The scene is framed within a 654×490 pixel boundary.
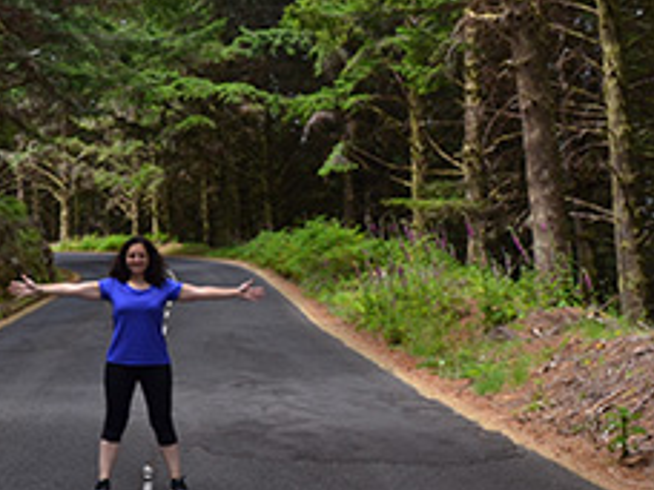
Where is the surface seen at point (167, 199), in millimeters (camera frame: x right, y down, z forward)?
(-9032, -2590, 55602)

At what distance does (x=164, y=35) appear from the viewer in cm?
3687

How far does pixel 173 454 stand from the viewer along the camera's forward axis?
290 inches

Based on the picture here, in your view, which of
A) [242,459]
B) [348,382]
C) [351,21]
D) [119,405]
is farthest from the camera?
[351,21]

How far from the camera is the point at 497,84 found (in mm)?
23578

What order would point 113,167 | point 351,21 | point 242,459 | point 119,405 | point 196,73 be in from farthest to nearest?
point 113,167 > point 196,73 > point 351,21 > point 242,459 > point 119,405

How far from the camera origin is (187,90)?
3643 cm

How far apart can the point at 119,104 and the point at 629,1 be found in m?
20.5

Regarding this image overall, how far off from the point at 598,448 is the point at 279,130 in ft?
121

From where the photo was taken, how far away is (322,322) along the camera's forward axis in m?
21.1

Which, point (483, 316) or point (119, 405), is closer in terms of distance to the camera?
point (119, 405)

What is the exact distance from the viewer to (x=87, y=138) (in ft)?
190

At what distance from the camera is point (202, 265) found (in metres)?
37.9

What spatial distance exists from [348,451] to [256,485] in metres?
1.51

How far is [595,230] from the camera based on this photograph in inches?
1228

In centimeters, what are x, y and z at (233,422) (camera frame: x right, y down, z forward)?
(-98, 187, 1032)

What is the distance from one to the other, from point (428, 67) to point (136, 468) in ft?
46.3

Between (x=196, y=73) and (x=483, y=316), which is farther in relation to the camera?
(x=196, y=73)

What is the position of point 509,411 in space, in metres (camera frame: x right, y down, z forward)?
(1.95, 1.84, 11.29)

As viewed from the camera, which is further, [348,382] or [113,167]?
[113,167]

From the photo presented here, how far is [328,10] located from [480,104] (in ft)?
13.6

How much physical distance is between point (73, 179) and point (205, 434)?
55759mm

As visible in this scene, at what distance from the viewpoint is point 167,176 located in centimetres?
4855
